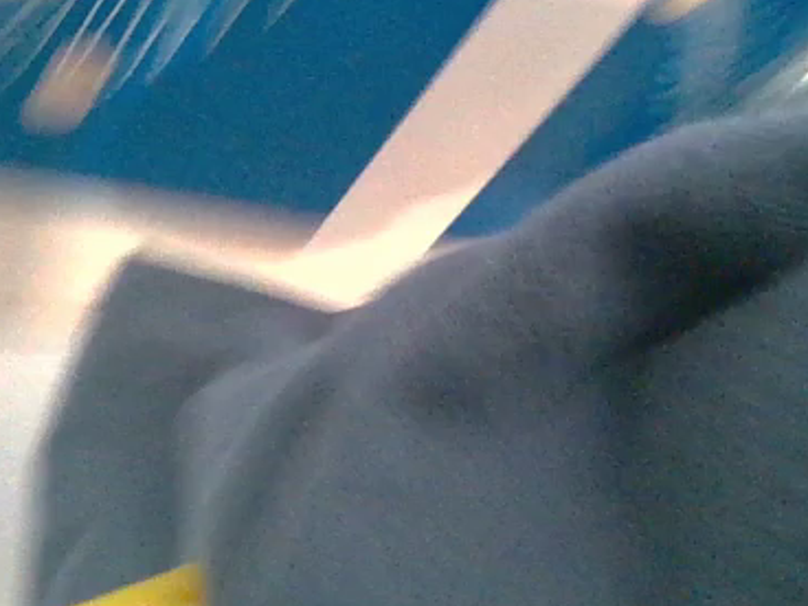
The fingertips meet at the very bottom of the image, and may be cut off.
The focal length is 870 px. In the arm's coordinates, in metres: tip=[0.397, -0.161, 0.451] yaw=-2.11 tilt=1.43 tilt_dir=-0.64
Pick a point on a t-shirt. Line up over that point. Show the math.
T-shirt: pixel (629, 442)
Spot straight below the gripper: (424, 585)
Gap right in the picture: about -0.004 m
Gap up in the picture: about -0.008 m (measured in the arm's xy plane; from this camera angle, the point appears above the landing spot)
Picture right, in the arm's axes = (cos(yaw), sin(yaw)) = (cos(-2.11), sin(-2.11)) = (-0.513, -0.858)
Picture up, in the arm's axes = (-sin(yaw), cos(yaw)) = (0.858, -0.513)
Move = gap right * picture right + gap up * picture up = -0.004 * (-0.513, -0.858) + (-0.008) * (0.858, -0.513) = (-0.005, 0.008) m
Target = tip + move = (0.397, -0.161) + (-0.005, 0.008) = (0.392, -0.153) m
Distance to move = sqrt((-0.005)^2 + 0.008^2) = 0.009 m
Already lined up (within 0.02 m)? 0.009 < 0.02, so yes
